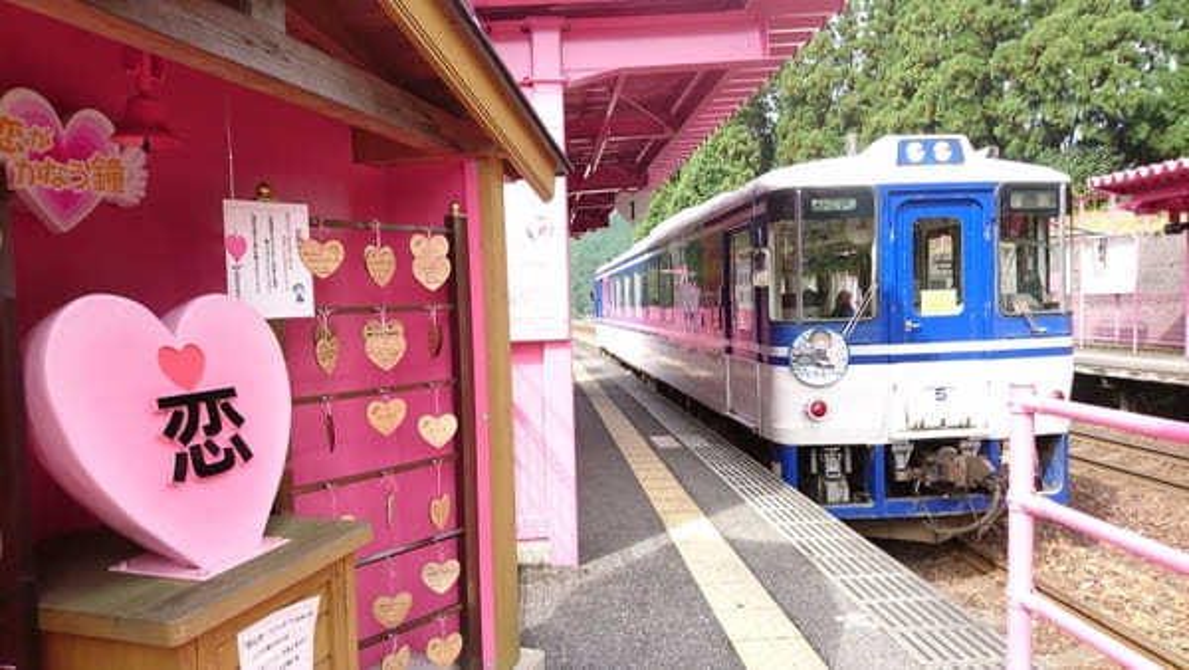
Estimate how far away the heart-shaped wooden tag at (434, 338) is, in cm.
312.7
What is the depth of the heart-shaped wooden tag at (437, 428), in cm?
303.7
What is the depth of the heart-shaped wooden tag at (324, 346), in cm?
264.6
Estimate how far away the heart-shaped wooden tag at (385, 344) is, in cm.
277.7
